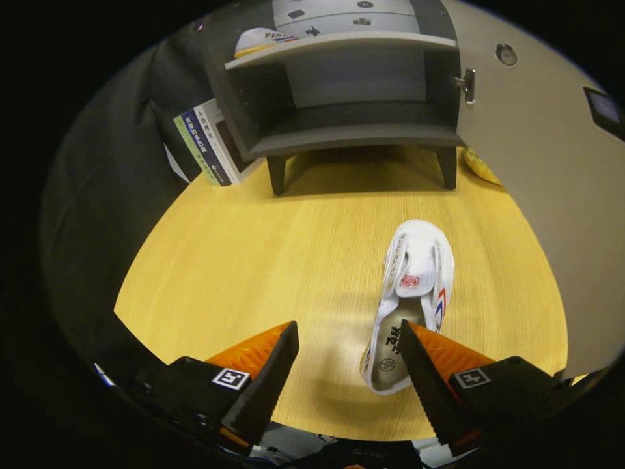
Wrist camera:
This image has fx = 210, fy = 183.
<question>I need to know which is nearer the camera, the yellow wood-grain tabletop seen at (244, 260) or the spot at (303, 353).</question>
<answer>spot at (303, 353)</answer>
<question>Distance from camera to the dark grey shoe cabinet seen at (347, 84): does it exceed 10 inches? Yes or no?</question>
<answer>Yes</answer>
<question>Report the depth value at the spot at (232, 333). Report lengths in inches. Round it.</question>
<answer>10</answer>
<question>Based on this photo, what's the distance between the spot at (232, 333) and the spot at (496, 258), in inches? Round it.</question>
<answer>15</answer>
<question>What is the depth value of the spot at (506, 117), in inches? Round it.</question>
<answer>4</answer>
